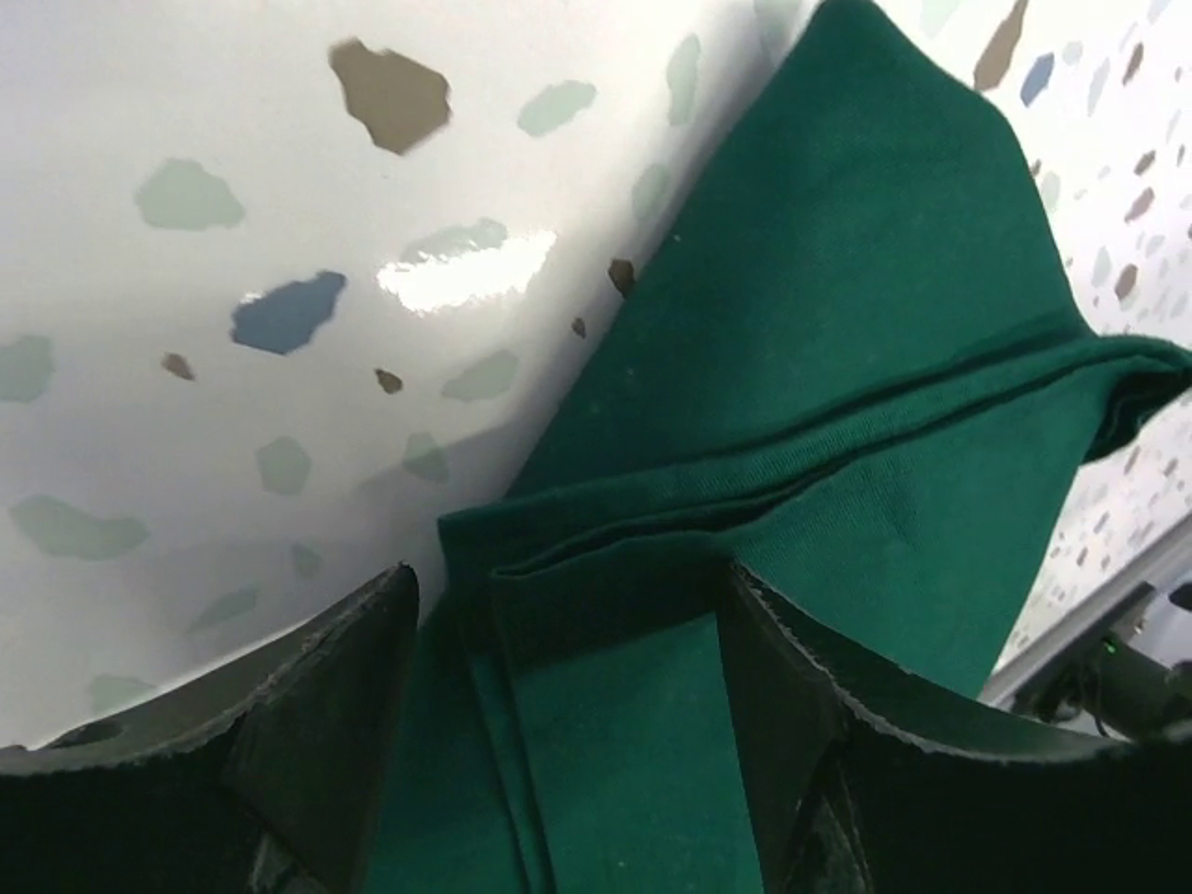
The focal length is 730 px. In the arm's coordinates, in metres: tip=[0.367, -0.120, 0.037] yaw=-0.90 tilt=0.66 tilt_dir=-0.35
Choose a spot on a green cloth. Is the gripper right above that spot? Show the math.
Green cloth: pixel (850, 390)
Where the gripper would land: (567, 573)
Gap right in the picture ≈ 0.066 m
Gap up in the picture ≈ 0.029 m
Picture right, in the arm's axes = (cos(yaw), sin(yaw)) = (cos(-0.90), sin(-0.90)) = (0.622, -0.783)
Picture up, in the arm's axes = (-sin(yaw), cos(yaw)) = (0.783, 0.622)
Move = gap right × picture right + gap up × picture up = 0.066 × (0.622, -0.783) + 0.029 × (0.783, 0.622) = (0.064, -0.034) m
Goal = tip + move = (0.367, -0.120) + (0.064, -0.034) = (0.431, -0.154) m
Distance to move = √(0.064² + (-0.034)²) = 0.072 m
Lined up (within 0.02 m)? 0.072 ≥ 0.02, so no
